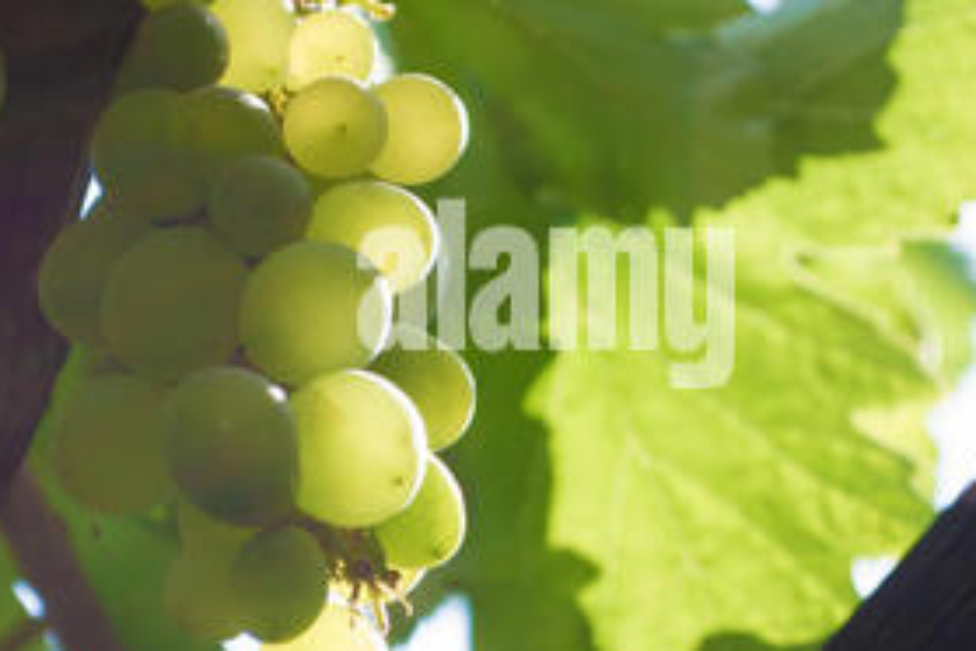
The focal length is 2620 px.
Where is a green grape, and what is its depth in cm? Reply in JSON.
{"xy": [173, 302], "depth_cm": 29.8}
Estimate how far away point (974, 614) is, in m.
0.268
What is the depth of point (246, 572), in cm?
29.5
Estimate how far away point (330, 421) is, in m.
0.295
